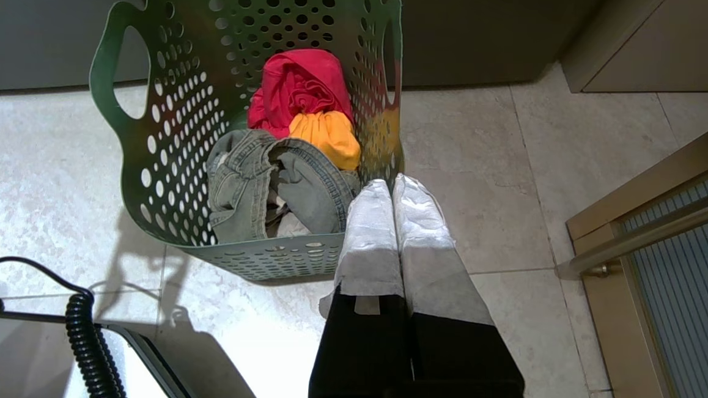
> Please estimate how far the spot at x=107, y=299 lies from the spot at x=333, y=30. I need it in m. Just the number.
0.564
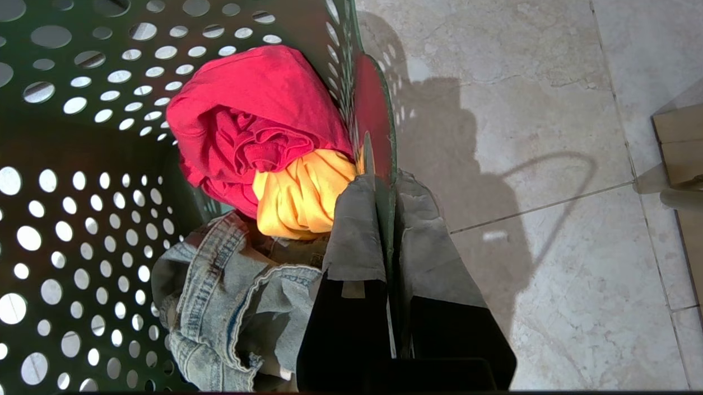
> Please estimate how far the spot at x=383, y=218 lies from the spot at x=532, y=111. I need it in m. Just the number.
0.526
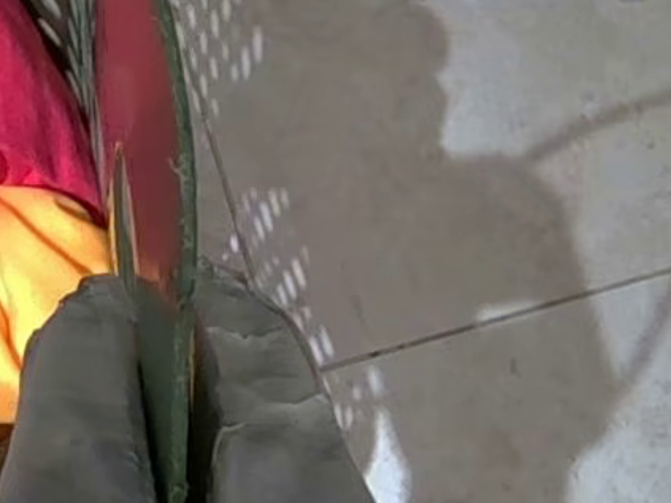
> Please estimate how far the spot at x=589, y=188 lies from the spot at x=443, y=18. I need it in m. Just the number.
0.142
